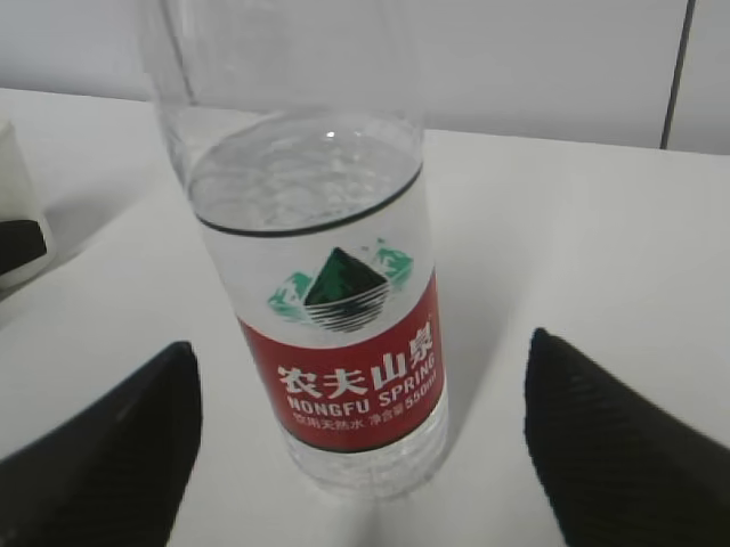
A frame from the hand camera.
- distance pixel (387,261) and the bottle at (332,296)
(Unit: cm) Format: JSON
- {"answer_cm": 1.7}
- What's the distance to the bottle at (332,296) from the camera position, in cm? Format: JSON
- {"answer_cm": 14.2}
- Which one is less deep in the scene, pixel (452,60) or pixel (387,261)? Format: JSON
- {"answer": "pixel (387,261)"}
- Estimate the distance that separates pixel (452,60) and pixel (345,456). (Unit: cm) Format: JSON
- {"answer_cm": 31.6}
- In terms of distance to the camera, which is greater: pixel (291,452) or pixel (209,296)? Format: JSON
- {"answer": "pixel (209,296)"}
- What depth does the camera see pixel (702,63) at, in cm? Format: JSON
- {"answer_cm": 34.1}
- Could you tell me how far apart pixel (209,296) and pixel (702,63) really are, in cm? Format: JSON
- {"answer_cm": 32.4}
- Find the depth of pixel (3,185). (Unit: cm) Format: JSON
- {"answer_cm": 32.2}
